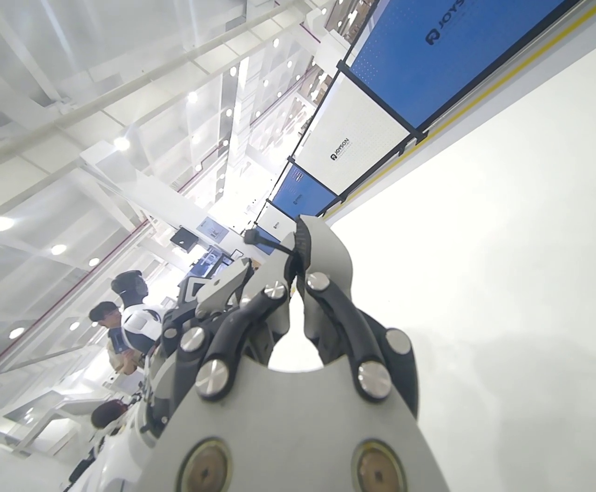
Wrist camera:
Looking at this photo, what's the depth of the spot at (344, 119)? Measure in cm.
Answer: 228.8 centimeters
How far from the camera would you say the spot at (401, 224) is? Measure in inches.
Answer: 14.0 inches
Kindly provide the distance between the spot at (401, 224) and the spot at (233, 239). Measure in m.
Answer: 5.000 meters
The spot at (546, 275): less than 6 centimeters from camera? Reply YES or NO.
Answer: NO
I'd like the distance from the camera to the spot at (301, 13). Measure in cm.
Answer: 695.8 centimeters
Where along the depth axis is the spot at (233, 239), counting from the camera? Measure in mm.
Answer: 5025 millimeters
